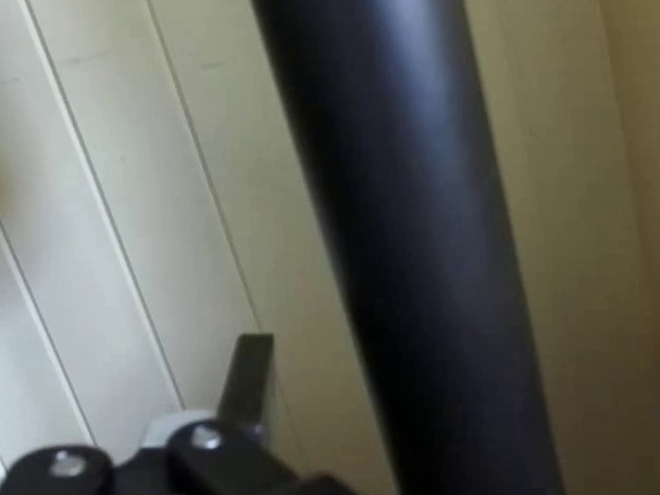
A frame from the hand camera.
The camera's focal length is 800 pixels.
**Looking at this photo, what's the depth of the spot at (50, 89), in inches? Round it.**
23

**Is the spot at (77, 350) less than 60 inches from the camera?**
yes

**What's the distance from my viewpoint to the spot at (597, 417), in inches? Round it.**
27

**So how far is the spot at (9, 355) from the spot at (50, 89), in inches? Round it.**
8

